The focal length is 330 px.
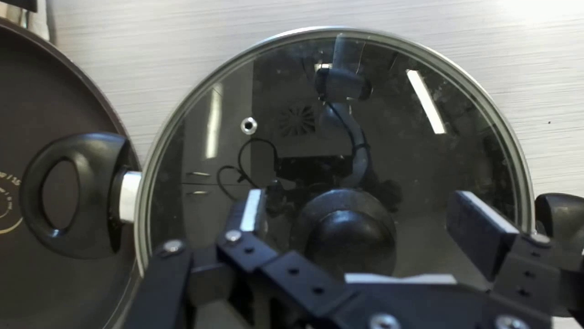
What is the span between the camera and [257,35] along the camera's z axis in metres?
0.33

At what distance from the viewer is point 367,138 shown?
0.22 meters

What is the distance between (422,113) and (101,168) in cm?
21.5

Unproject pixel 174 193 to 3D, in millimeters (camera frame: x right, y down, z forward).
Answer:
(-80, 19, 226)

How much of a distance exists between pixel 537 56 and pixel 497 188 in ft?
0.70

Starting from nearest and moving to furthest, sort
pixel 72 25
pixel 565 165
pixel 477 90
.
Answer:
1. pixel 477 90
2. pixel 72 25
3. pixel 565 165

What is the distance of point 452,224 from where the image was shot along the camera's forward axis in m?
0.16

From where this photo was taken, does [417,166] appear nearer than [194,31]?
Yes

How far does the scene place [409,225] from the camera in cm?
22.5

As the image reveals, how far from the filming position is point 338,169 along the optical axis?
222mm

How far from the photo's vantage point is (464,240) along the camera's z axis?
14.6cm

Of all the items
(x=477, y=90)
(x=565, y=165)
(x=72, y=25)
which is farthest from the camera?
(x=565, y=165)

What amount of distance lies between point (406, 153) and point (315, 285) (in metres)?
0.16

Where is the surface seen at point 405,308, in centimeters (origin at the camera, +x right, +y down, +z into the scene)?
(2.9, 3.7, 8.7)

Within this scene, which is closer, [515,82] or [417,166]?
[417,166]

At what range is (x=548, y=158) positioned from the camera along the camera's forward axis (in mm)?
350

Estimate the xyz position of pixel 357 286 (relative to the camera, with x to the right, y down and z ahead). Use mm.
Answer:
(18, 33, 93)

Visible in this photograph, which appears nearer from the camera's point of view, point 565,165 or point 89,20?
point 89,20

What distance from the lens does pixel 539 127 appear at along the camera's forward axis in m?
0.35

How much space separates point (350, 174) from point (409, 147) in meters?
0.04

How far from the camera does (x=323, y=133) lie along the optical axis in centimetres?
22.0

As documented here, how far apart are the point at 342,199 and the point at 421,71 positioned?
9.7cm

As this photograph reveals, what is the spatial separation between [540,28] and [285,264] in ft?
1.25
